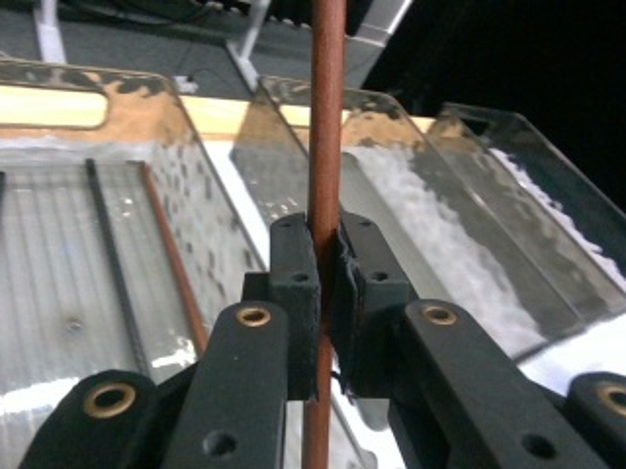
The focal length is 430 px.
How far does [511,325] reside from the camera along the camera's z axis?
1.125 ft

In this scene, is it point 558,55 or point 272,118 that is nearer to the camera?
point 272,118

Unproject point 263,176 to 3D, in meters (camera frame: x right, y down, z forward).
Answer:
(-0.040, -0.045, 0.333)

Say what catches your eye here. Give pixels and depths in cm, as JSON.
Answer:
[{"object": "chopstick", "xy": [327, 118], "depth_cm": 9.3}]

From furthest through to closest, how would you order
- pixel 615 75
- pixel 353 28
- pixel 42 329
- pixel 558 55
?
pixel 353 28, pixel 558 55, pixel 615 75, pixel 42 329

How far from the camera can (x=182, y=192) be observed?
269 mm

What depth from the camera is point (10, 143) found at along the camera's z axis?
0.26m

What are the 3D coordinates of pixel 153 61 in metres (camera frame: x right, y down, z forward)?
(-0.600, -0.651, 1.549)

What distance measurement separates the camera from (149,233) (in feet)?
0.91

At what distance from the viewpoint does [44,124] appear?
0.26 meters

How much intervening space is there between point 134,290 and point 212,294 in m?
0.05

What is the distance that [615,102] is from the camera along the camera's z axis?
42.73 inches

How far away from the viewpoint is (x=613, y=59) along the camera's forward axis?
108.9 centimetres

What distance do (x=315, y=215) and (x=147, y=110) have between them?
22.9cm

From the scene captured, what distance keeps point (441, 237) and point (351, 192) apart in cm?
9.4

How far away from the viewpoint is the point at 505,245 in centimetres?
34.1

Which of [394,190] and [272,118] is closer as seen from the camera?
[272,118]

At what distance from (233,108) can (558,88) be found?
1070mm
